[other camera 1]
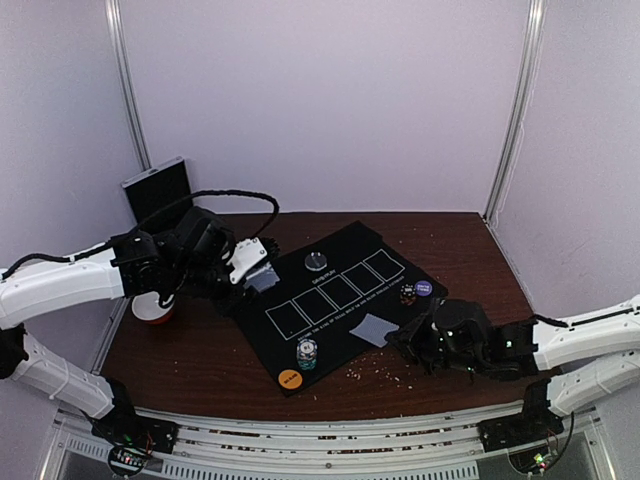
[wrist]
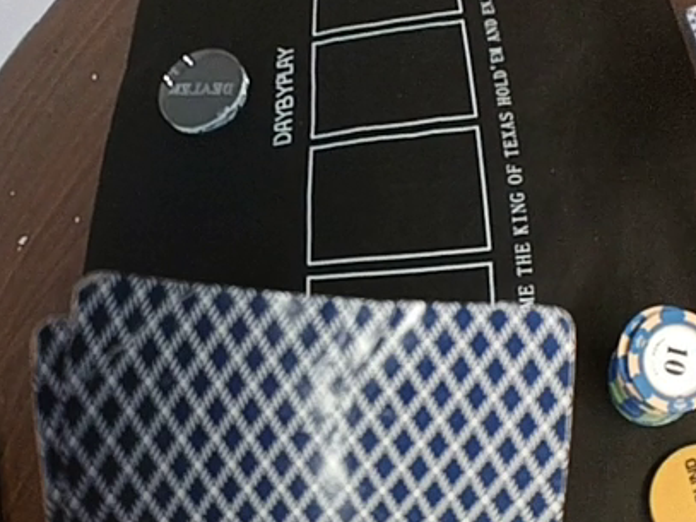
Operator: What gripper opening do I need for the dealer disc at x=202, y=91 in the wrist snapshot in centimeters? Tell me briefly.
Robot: Somewhere near 5.9cm.
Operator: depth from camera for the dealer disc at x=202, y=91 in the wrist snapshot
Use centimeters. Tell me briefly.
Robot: 34.8cm.
